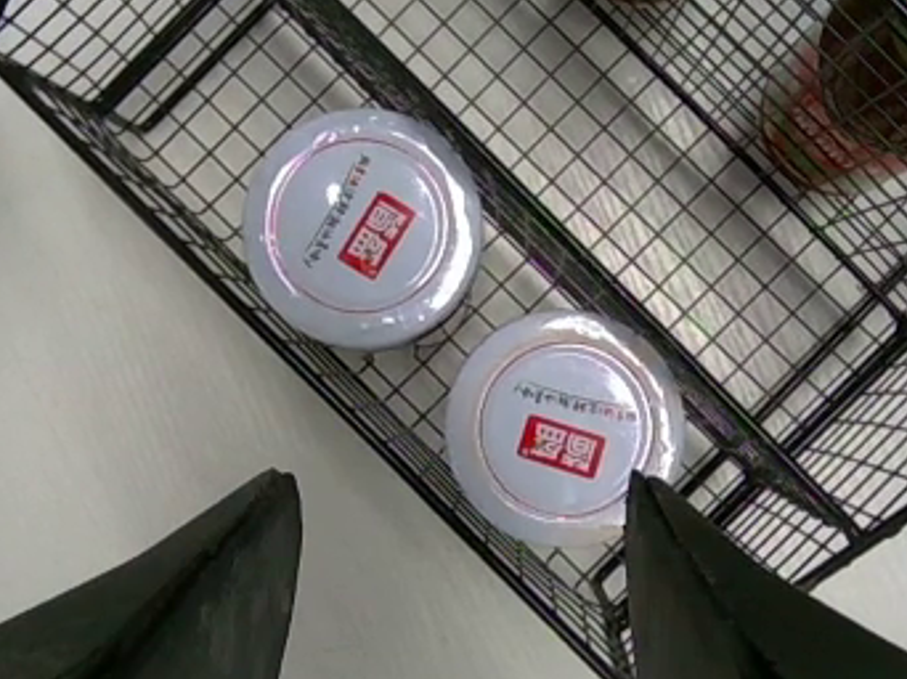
> Approach-axis distance from fingertips to the lid at [359, 205], please. A rough figure will do.
0.12 m.
> The white-lidded jar at [566, 407]: nearer than 0.28 m to the end effector's fingertips?
Yes.
> Current distance from fingertips to the basket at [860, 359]? A rough figure will do.
0.28 m.
> Is the lid at [359, 205] to the gripper's left or to its right?
Left.
